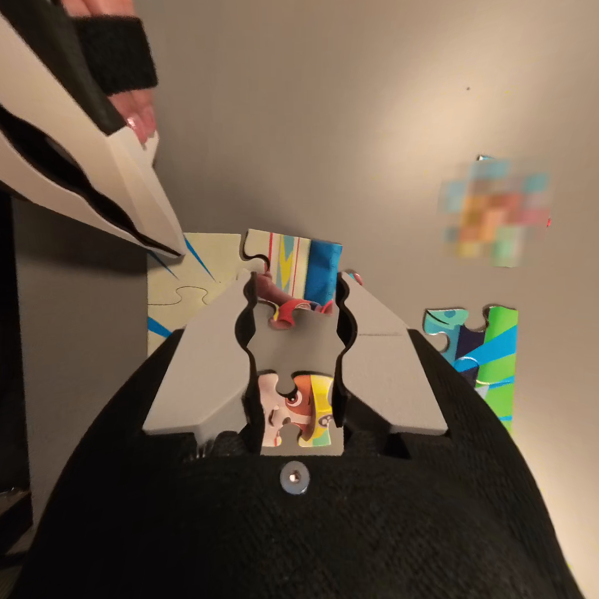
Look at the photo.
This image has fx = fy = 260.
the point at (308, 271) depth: 16 centimeters.
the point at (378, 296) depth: 16 centimeters.
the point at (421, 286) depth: 16 centimeters.
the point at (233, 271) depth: 16 centimeters.
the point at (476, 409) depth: 7 centimeters.
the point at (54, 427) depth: 16 centimeters.
